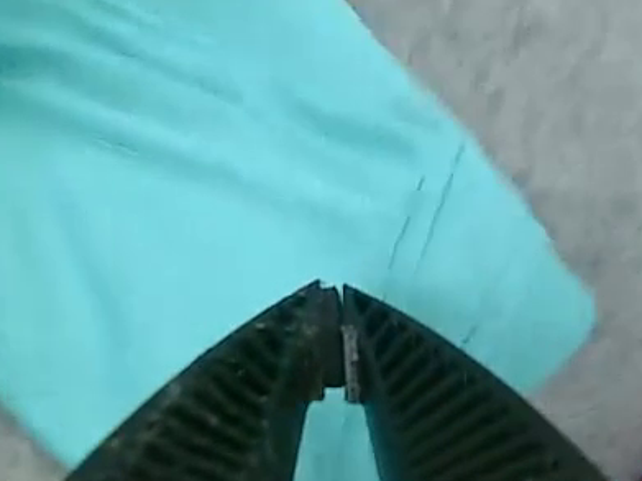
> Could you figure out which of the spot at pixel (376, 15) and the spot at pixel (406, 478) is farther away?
spot at pixel (376, 15)
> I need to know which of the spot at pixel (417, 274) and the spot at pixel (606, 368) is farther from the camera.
spot at pixel (606, 368)
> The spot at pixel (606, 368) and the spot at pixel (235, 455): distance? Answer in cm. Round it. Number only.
15
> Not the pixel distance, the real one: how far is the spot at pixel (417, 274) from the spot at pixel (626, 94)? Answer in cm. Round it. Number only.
8
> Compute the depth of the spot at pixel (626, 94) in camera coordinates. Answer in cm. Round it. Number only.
19
